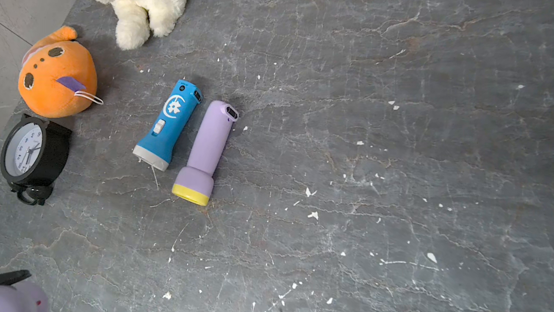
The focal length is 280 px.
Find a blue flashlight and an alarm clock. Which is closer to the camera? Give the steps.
Blue flashlight: pixel (154, 149), depth ≈ 35.5 cm
Alarm clock: pixel (35, 145), depth ≈ 45.4 cm
Depths: 35.5 < 45.4
Answer: blue flashlight
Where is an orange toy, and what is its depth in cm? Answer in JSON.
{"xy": [58, 73], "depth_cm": 40.3}
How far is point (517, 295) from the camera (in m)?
0.23
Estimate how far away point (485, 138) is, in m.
0.27
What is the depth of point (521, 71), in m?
0.27
